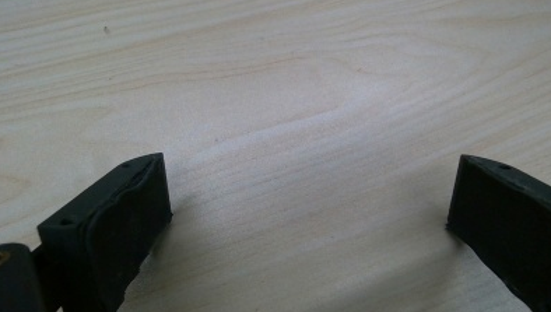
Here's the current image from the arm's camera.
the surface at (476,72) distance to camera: 12.5 centimetres
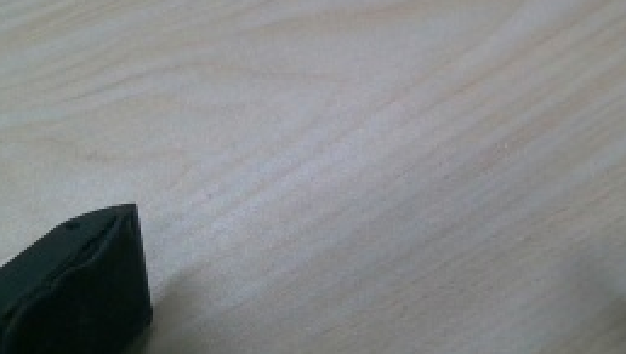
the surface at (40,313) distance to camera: 6.4 centimetres
